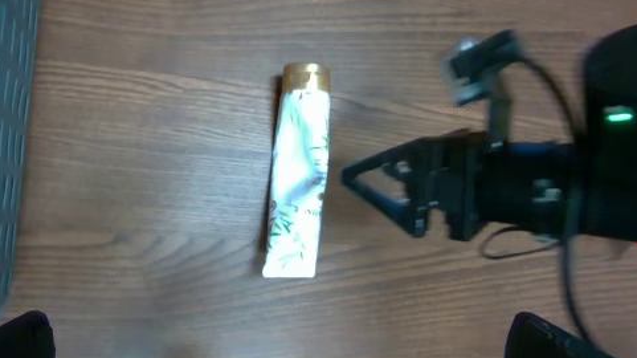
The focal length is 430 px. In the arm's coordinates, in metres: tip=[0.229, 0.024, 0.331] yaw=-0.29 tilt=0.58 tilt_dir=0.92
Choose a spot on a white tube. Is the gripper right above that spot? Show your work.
White tube: at (301, 145)
Going straight down, the gripper lands at: (192, 245)
Error right in the image ≈ 0.100 m
Error up in the image ≈ 0.099 m
Image right, in the arm's axes = (cos(yaw), sin(yaw)) = (cos(-0.29), sin(-0.29)) = (0.958, -0.286)
Image up, in the arm's axes = (-sin(yaw), cos(yaw)) = (0.286, 0.958)
Move = error right · image right + error up · image up = 0.100 · (0.958, -0.286) + 0.099 · (0.286, 0.958) = (0.124, 0.066) m
New position = tip + move = (0.229, 0.024) + (0.124, 0.066) = (0.353, 0.090) m
Distance to move = √(0.124² + 0.066²) = 0.140 m
Lined up (within 0.02 m)? 0.140 ≥ 0.02, so no
